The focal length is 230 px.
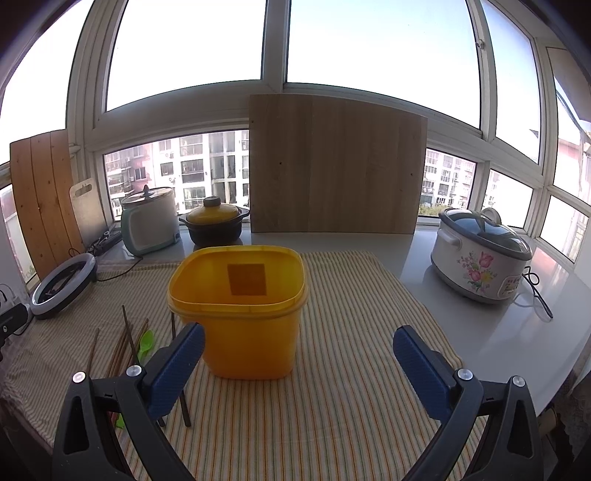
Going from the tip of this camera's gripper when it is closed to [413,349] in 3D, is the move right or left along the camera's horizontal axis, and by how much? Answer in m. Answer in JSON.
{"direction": "right", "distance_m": 0.048}

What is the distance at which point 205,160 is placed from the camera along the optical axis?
0.67 metres

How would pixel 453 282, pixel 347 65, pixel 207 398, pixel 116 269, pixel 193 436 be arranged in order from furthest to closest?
1. pixel 347 65
2. pixel 116 269
3. pixel 453 282
4. pixel 207 398
5. pixel 193 436

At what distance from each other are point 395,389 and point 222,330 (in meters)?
0.23

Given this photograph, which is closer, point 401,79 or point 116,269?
point 116,269

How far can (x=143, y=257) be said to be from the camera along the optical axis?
20.78 inches

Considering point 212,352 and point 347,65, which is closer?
point 212,352

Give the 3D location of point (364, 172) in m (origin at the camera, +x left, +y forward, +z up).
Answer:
(-0.203, 0.629, 0.254)

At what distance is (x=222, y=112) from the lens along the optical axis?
539 mm

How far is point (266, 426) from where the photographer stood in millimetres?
208

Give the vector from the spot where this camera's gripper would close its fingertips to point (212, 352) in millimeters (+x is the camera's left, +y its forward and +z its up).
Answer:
(96, 97, -70)

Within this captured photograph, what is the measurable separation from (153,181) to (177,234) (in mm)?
268

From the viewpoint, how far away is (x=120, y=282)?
41.9 centimetres

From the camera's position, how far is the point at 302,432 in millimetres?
204

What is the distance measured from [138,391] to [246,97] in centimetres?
69.9

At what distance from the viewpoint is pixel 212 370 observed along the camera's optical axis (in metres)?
0.26

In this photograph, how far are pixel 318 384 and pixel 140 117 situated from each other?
849 millimetres

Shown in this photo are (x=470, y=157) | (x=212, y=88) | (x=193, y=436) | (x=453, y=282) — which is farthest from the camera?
(x=470, y=157)

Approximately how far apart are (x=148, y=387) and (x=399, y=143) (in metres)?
0.76

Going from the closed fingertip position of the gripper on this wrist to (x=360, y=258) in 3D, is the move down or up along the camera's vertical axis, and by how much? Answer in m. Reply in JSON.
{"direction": "up", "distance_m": 0.033}

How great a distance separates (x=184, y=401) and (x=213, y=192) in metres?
0.66

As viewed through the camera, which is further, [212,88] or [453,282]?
[212,88]

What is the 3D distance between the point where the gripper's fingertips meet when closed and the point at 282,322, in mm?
78

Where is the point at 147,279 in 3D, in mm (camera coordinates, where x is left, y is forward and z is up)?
(341, 438, -51)

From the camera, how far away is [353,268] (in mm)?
507

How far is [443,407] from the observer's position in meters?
0.05

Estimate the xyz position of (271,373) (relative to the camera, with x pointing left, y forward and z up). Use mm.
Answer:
(32, 257, -145)
